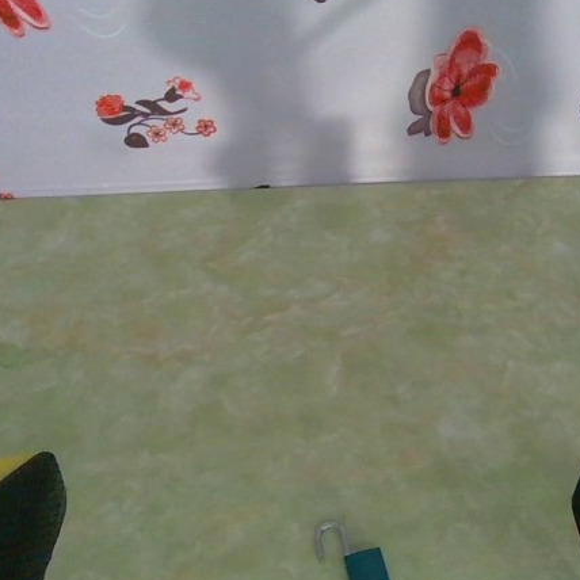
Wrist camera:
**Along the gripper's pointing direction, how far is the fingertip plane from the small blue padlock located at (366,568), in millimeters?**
135 mm

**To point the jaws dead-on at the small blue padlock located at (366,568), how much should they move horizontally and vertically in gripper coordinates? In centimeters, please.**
Right by 2.9 cm; down by 24.5 cm

